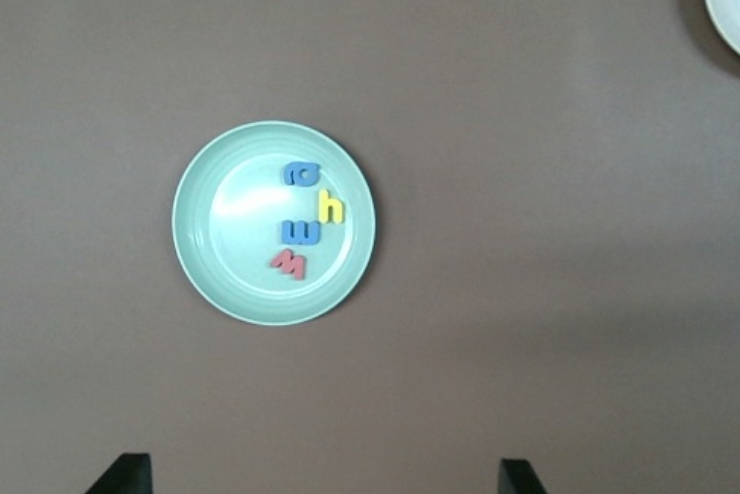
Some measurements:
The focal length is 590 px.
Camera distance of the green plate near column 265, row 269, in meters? Maybe 0.601 meters.
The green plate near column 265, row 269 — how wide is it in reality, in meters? roughly 0.199 meters
